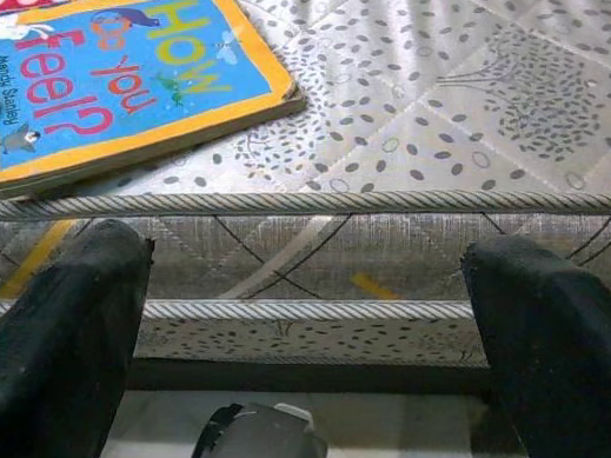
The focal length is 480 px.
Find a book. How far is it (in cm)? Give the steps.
Location: (123, 65)
Edges: (0, 108), (276, 55)
Span in pixels = √((276 - 0)² + (108 - 55)²) = 281 px
Real span ≈ 17.5 cm
Distance from the camera = focal length · real span / span in pixels = 480 · 17.5 / 281 = 29.9 cm
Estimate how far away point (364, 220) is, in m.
0.250
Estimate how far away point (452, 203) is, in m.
0.246
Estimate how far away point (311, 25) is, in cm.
32.8
